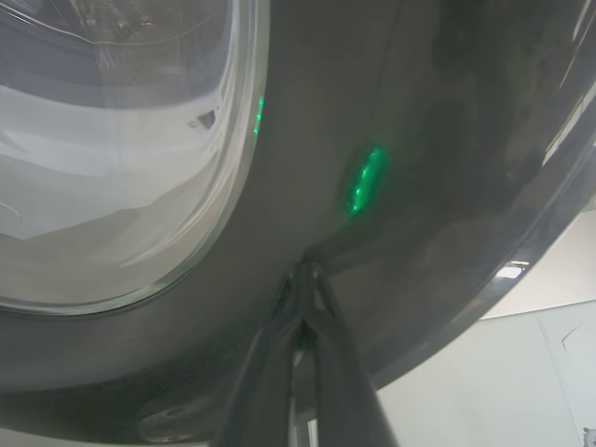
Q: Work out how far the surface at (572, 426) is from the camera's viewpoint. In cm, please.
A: About 98.0cm.
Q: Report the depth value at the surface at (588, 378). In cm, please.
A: About 104.3cm.
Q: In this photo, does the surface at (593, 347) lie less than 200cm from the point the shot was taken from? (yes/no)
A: Yes.
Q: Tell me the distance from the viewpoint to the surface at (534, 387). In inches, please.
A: About 41.9in.
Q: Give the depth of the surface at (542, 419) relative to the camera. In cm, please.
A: About 100.8cm.
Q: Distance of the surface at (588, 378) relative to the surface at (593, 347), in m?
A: About 0.126m.
